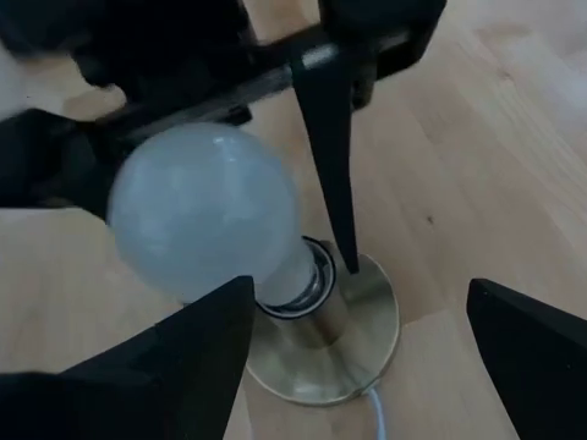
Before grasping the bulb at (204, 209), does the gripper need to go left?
yes
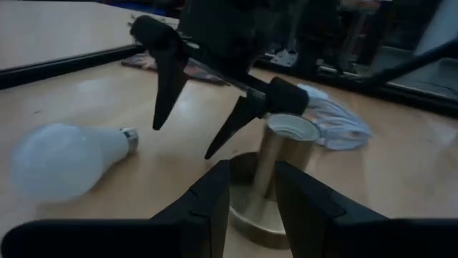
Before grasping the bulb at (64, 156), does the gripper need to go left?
yes
